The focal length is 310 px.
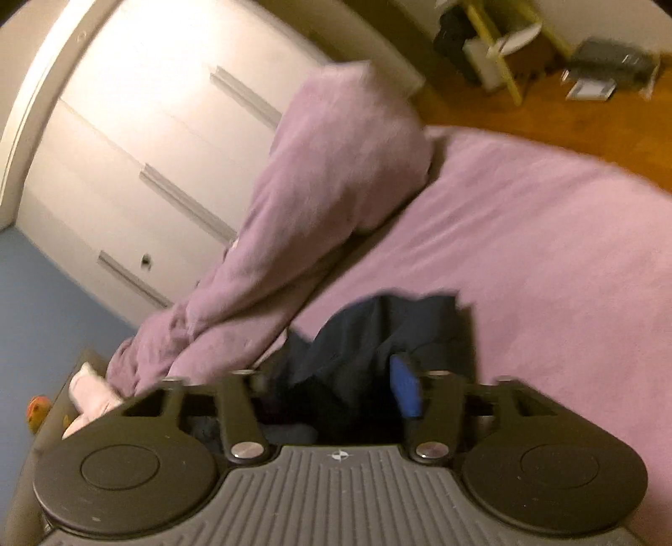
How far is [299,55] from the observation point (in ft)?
4.876

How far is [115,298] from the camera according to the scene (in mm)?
2093

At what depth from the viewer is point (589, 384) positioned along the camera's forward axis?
144 millimetres

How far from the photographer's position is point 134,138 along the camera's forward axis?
61.69 inches

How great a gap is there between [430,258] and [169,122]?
6.459 feet

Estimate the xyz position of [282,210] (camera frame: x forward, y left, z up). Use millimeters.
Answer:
(477, 91, 117)

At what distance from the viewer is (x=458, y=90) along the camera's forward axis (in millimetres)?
2019

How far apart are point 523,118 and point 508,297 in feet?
4.862

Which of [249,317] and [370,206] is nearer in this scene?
[370,206]

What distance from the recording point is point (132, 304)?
2.138 m

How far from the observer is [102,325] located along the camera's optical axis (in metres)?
1.996

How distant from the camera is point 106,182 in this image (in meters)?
1.660

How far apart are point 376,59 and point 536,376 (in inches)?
138.77

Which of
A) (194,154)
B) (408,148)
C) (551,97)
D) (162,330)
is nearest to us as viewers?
(408,148)

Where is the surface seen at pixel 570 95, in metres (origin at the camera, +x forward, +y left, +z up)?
(0.949, -1.060, 0.871)

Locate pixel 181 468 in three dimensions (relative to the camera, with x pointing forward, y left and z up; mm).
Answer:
(46, 30, -35)

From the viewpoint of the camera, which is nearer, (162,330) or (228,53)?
(162,330)

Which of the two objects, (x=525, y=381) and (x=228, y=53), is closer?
(x=525, y=381)

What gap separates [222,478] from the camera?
0.156ft

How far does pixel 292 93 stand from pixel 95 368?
192.2 cm

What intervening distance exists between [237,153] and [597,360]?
1.985m

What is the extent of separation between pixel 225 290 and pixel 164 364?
355mm

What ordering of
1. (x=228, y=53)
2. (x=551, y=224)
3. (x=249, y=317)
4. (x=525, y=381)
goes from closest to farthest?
1. (x=525, y=381)
2. (x=551, y=224)
3. (x=249, y=317)
4. (x=228, y=53)
